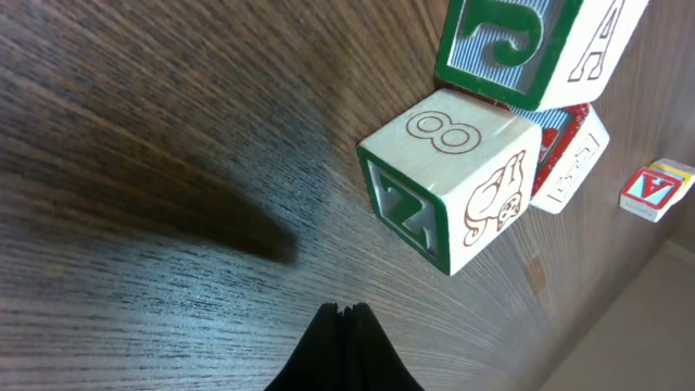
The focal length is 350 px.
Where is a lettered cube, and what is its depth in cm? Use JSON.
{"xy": [450, 158], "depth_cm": 7.4}
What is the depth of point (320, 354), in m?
0.065
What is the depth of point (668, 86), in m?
0.223
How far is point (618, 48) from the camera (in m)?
0.080
